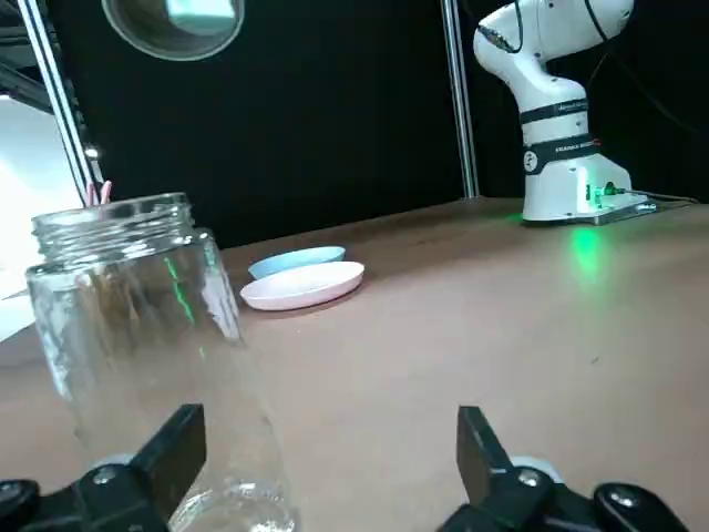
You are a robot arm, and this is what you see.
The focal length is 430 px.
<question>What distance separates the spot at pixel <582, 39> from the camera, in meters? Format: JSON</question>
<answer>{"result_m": 0.695}</answer>
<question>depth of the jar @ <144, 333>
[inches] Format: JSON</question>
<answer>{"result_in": 6.0}</answer>
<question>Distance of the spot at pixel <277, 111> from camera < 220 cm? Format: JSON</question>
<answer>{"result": true}</answer>
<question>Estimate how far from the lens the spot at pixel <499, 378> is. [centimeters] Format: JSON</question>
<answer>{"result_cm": 30.4}</answer>
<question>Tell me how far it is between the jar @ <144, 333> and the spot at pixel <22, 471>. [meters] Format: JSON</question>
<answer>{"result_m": 0.248}</answer>
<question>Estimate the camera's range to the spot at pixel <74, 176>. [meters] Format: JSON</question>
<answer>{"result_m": 1.159}</answer>
